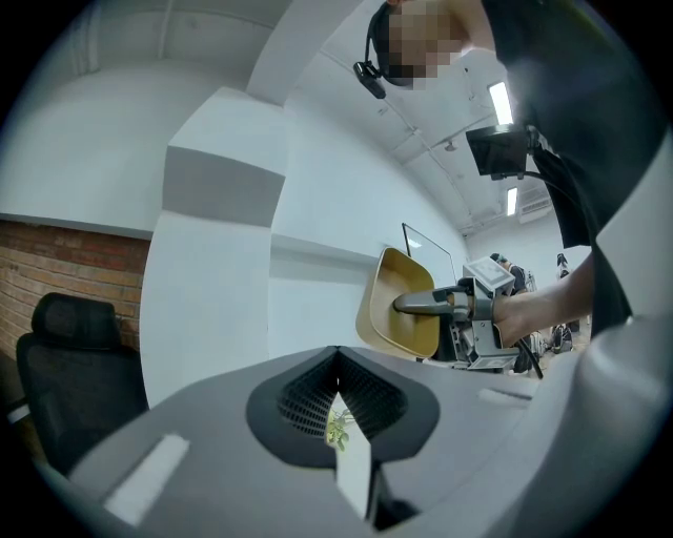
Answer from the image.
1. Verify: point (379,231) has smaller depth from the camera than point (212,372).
no
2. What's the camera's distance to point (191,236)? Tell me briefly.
The camera is 39.2 cm from point (191,236).
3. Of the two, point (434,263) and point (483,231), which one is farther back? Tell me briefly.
Point (483,231) sits farther back.
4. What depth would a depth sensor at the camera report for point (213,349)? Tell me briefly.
Estimated at 36.5 cm.
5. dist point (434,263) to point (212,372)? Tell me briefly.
roughly 149.8 cm
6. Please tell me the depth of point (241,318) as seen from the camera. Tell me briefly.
I'd say 43.6 cm.
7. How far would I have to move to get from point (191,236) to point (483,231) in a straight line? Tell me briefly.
About 529.0 cm, straight-line.
